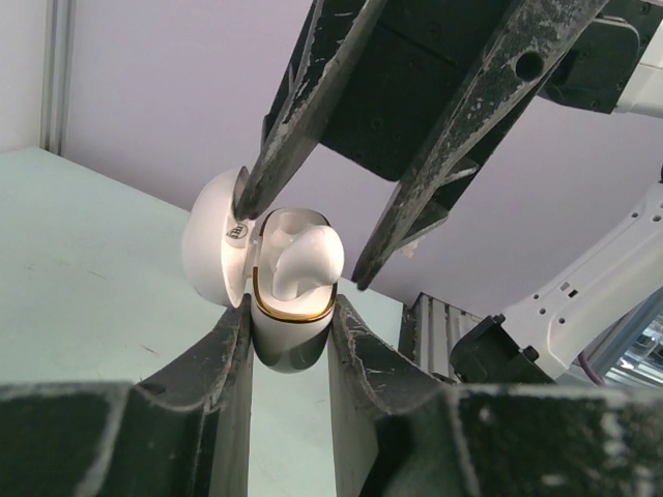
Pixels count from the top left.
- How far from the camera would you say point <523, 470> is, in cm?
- Estimated at 3.2 cm.
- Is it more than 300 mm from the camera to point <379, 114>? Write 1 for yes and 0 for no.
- 0
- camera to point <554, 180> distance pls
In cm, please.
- It's about 66.8 cm away.
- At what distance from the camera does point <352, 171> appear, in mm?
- Roughly 717 mm.
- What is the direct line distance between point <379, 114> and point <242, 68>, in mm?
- It's about 585 mm.
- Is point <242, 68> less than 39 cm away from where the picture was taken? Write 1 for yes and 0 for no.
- 0
